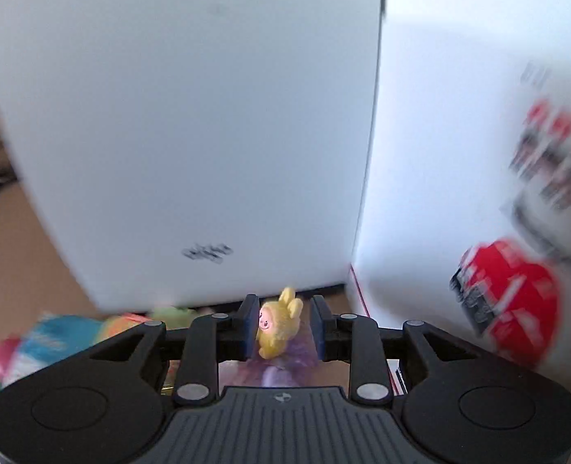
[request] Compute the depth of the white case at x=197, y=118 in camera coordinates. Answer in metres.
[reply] 0.16 m
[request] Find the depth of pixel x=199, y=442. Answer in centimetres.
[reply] 4 cm
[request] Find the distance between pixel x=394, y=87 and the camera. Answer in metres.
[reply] 0.14 m
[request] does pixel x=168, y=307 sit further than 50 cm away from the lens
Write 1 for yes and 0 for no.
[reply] 0
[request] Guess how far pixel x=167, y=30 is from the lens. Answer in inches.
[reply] 5 in
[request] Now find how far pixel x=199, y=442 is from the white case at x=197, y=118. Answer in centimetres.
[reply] 16 cm
